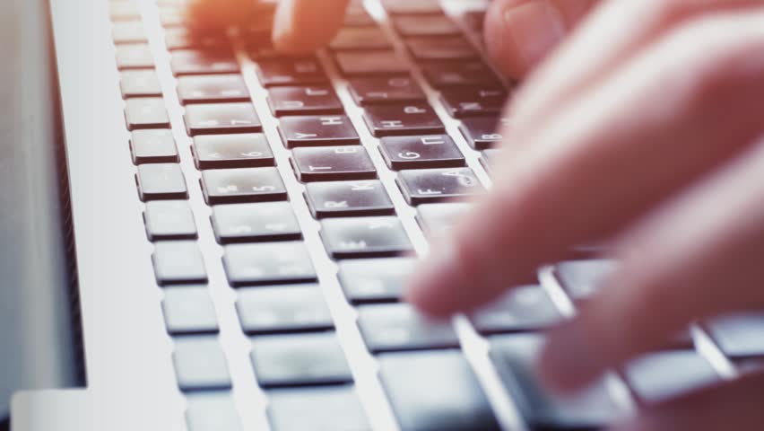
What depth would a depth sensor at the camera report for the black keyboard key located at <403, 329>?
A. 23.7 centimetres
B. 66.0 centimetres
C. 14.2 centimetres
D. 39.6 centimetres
A
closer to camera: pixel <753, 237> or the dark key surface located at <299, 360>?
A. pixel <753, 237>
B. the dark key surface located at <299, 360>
A
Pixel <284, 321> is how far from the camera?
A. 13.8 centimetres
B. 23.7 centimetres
B
